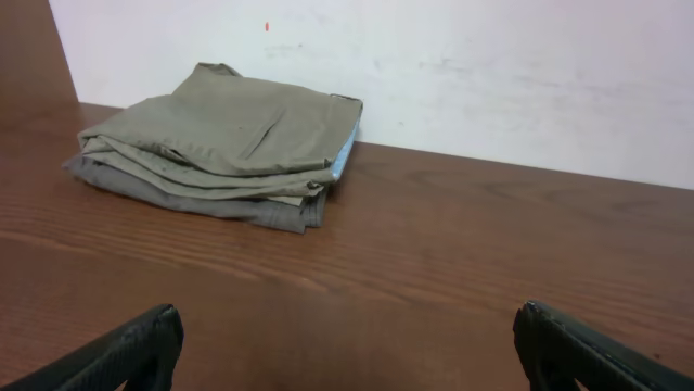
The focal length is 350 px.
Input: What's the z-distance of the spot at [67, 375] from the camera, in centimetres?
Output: 6.1cm.
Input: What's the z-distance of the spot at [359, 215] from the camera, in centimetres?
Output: 42.2cm.
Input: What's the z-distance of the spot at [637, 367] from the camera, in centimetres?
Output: 6.2cm.
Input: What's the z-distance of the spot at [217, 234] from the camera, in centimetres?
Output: 36.9cm.
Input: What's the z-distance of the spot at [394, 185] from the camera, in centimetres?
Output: 49.2cm.
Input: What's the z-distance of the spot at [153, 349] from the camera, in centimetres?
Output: 8.4cm.
